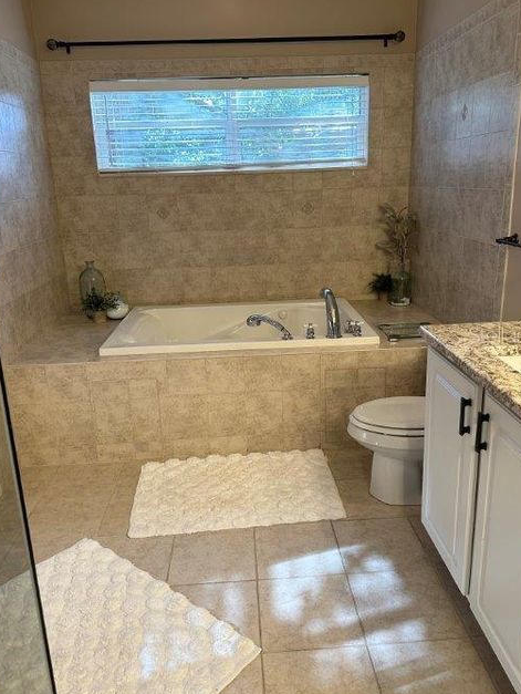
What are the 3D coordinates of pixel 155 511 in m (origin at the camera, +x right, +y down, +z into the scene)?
(-0.46, 0.72, 2.47)

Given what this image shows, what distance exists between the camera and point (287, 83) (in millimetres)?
3567

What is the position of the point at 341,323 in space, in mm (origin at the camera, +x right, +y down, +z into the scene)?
(502, -145, 3456)

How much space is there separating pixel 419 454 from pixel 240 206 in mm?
2165

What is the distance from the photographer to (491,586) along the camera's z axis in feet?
4.85

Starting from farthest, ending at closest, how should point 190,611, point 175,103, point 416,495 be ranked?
point 175,103, point 416,495, point 190,611

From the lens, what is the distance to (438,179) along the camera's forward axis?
128 inches

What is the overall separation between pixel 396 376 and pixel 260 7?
2413mm

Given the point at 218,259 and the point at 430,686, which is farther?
the point at 218,259

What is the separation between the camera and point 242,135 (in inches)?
145

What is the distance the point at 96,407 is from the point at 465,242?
6.89ft

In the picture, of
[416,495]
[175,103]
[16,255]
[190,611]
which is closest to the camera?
[190,611]

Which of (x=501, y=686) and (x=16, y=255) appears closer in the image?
(x=501, y=686)

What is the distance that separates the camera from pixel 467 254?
9.54 ft

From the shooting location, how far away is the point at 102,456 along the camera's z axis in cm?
291

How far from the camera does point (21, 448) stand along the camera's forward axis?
287cm

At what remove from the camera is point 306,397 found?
288 cm

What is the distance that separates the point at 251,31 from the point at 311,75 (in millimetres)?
459

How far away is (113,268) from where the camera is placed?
3828mm

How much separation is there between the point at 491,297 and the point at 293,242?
5.12 ft

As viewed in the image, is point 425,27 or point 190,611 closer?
point 190,611

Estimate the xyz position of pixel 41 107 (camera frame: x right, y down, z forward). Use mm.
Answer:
(-1382, -1509, 3502)

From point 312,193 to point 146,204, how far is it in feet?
3.68
